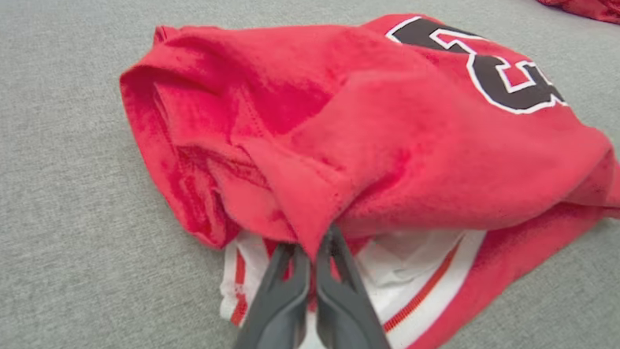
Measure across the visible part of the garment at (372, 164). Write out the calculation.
Real size ~ 14.2 cm
Edges: (278, 28), (475, 314)
Size in pixels = sqrt((475 - 278)**2 + (314 - 28)**2) = 347 px
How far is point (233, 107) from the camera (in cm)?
14.9
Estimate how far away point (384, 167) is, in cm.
11.1
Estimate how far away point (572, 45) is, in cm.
35.1
